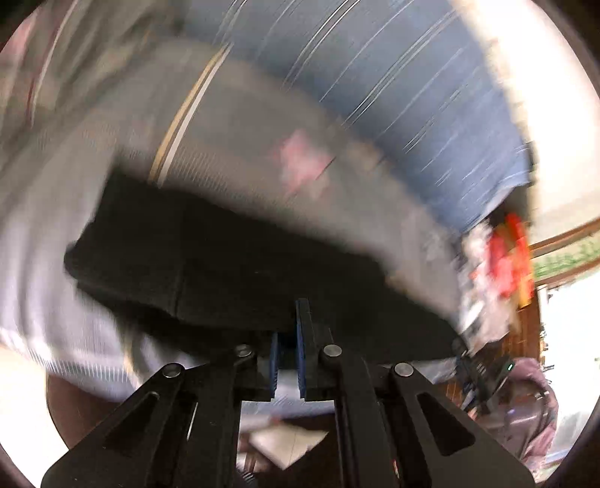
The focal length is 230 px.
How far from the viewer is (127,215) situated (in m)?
0.133

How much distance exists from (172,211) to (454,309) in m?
0.659

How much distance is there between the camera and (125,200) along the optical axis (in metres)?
0.135

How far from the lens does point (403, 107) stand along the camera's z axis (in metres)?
0.379

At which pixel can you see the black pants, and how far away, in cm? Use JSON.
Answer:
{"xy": [233, 262], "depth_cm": 16.7}

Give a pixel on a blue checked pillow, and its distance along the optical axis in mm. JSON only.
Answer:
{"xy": [394, 94], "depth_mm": 358}

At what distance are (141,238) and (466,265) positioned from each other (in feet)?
2.792

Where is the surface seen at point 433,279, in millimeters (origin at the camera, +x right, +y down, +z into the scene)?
(308, 72, 423)

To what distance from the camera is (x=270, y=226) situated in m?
0.197

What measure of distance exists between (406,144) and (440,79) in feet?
0.615

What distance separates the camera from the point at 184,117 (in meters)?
0.182

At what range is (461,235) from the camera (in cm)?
70.5

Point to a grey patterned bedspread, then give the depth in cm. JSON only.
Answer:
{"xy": [240, 124], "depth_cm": 22.0}

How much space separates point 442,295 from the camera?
44.2 centimetres

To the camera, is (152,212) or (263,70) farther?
(263,70)

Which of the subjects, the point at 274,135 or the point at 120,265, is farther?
the point at 274,135

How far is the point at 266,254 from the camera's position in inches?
7.29

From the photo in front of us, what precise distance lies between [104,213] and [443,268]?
638mm

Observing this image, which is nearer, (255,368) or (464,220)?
(255,368)

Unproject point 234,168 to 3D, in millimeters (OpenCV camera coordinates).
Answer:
(-51, -71, 201)
